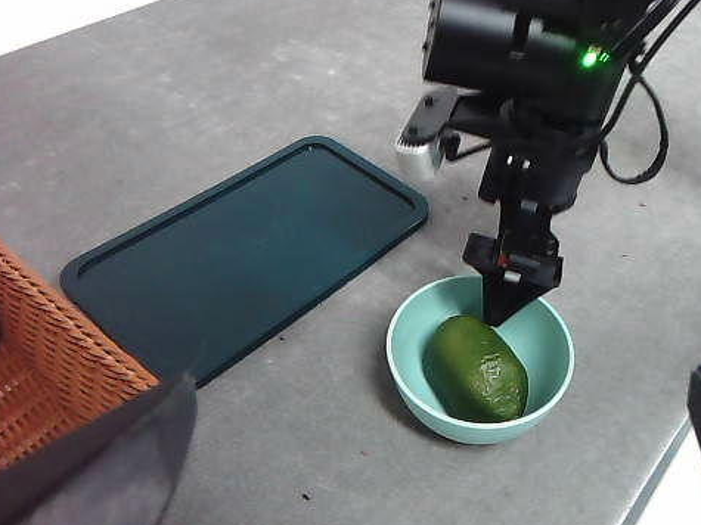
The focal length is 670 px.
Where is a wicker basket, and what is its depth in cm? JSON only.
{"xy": [55, 373], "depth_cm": 43.2}
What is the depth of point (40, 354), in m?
0.44
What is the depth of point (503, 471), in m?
0.43
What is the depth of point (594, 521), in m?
0.41
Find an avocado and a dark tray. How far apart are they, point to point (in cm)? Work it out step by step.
Avocado: at (478, 378), depth ≈ 44.0 cm
Dark tray: at (199, 285), depth ≈ 52.6 cm
Gap in the image plane ≈ 22.1 cm
Depth gap = 52.6 − 44.0 = 8.6 cm
Total distance = √(gap in the image plane² + depth gap²) = √(22.1² + 8.6²) = 23.7 cm
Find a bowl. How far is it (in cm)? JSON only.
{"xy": [537, 336], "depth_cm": 47.1}
